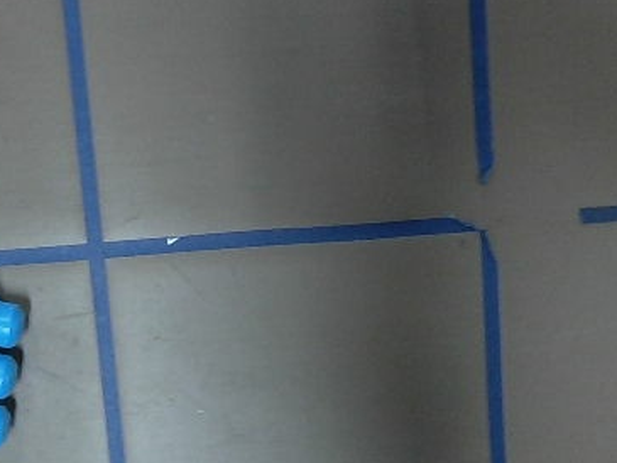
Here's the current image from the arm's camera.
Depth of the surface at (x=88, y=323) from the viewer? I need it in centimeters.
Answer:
47.4
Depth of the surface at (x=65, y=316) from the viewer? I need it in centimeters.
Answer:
47.2
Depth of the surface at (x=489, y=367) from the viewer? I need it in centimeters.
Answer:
50.2
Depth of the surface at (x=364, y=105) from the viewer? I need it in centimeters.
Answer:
48.1
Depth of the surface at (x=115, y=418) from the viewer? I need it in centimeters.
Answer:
48.0
